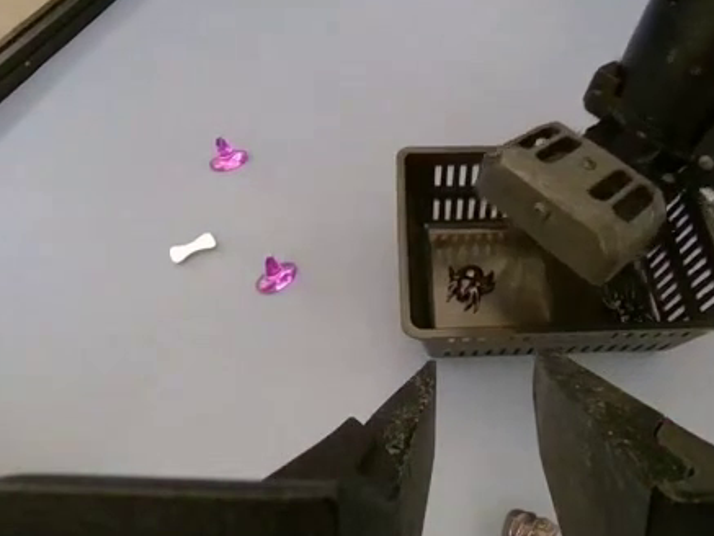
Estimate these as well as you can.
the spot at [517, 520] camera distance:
215 mm.
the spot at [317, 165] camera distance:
351 mm.
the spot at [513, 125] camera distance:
362 mm.
